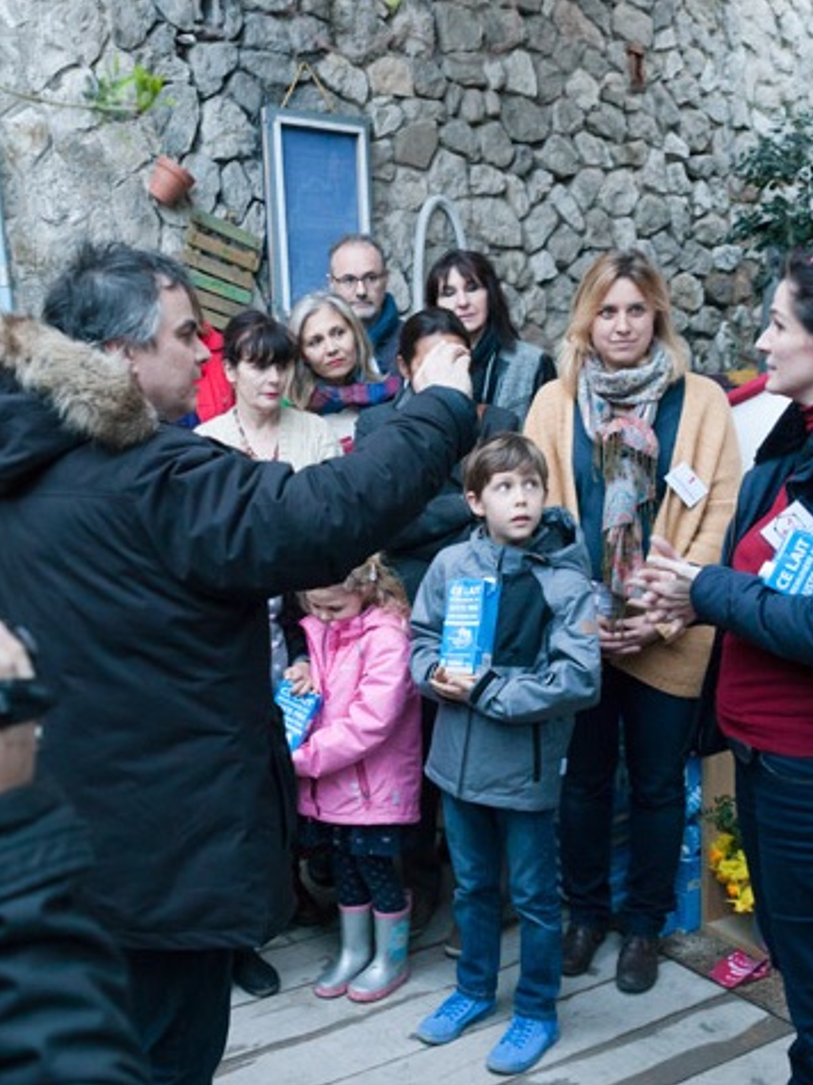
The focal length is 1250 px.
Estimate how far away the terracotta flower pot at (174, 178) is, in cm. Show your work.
Edge pixels: (177, 160), (163, 207)
Actual span ~ 19.6 cm
Apparent span = sqrt((177 - 163)**2 + (207 - 160)**2) = 49 px
Depth = focal length * actual span / apparent span = 1250 * 19.6 / 49 = 500.0 cm
